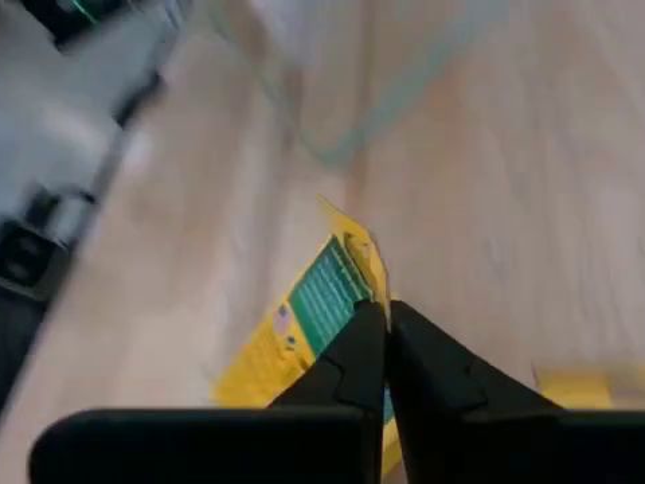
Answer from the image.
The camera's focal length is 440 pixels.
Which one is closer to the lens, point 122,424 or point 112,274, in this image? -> point 122,424
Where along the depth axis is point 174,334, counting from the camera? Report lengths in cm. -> 22.8
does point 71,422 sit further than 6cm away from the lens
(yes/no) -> No
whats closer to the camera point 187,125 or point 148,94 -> point 187,125
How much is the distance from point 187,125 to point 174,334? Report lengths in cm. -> 18.2
